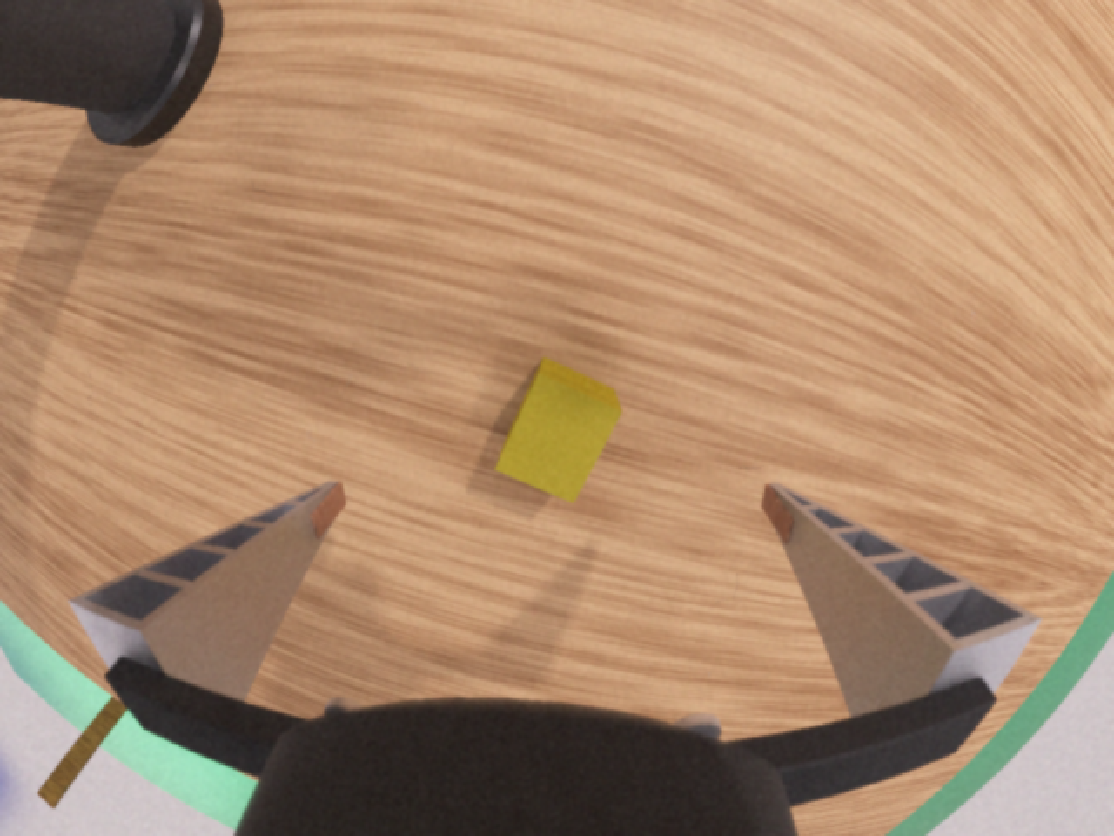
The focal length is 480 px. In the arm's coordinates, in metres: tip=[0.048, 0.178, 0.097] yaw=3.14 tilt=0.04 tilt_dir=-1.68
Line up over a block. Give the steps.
Block: pixel (559, 431)
Where the gripper would land: (555, 436)
Gap right in the picture ≈ 0.001 m
Gap up in the picture ≈ 0.002 m
Picture right, in the arm's axes = (cos(yaw), sin(yaw)) = (cos(3.14), sin(3.14)) = (-1.000, 0.002)
Picture up, in the arm's axes = (-sin(yaw), cos(yaw)) = (-0.002, -1.000)
Move = gap right × picture right + gap up × picture up = 0.001 × (-1.000, 0.002) + 0.002 × (-0.002, -1.000) = (-0.001, -0.002) m
Goal = tip + move = (0.048, 0.178) + (-0.001, -0.002) = (0.047, 0.176) m
Distance to move = √((-0.001)² + (-0.002)²) = 0.002 m
Lined up to begin with (within 0.02 m)? 0.002 < 0.02, so yes
